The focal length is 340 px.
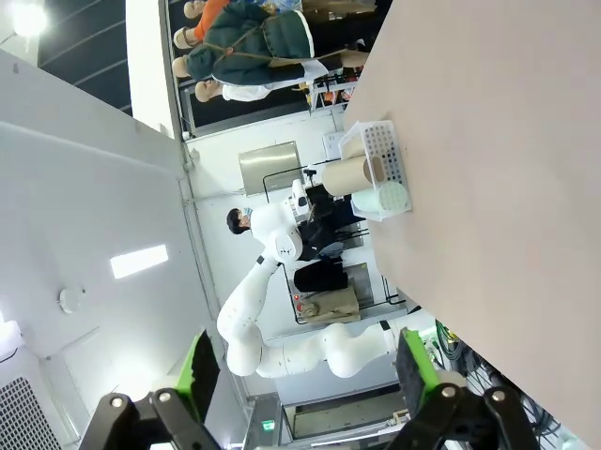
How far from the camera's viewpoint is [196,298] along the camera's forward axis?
3.865 m

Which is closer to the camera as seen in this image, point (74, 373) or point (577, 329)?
point (577, 329)

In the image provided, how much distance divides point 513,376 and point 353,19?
2097mm

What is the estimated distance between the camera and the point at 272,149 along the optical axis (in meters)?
4.225

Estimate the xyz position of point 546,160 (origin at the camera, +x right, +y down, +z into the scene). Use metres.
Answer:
(0.221, -0.068, 0.252)

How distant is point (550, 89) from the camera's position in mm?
215

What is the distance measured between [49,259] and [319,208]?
179.9 centimetres

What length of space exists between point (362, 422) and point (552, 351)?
16.084ft

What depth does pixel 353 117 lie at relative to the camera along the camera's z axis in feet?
3.345

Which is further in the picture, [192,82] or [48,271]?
[192,82]

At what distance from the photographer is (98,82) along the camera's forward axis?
3.566m

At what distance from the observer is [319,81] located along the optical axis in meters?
2.892

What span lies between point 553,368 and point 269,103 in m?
4.385

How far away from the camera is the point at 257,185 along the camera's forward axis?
4260mm

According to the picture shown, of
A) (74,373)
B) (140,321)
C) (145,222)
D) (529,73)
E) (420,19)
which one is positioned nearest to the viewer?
(529,73)

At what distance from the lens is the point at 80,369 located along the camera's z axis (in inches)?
65.61

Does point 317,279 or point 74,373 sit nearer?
point 74,373

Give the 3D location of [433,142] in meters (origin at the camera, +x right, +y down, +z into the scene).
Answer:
(0.203, -0.148, 0.501)

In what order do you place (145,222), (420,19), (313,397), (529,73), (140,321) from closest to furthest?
1. (529,73)
2. (420,19)
3. (140,321)
4. (145,222)
5. (313,397)

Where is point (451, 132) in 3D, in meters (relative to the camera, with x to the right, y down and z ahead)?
(0.204, -0.143, 0.430)

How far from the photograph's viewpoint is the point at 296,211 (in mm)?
882

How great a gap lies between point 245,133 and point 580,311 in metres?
4.352

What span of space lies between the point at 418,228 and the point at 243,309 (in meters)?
0.555
